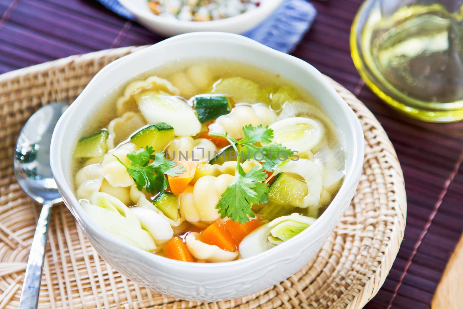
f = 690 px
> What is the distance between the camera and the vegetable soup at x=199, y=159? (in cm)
Approximately 37.5 centimetres
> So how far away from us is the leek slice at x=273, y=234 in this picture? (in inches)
Approximately 13.2 inches
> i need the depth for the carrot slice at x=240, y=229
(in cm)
Approximately 35.2 centimetres
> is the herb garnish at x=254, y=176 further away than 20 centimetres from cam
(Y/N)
Y
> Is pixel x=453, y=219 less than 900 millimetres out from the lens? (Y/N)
Y
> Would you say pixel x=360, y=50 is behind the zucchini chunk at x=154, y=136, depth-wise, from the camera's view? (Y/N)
Y
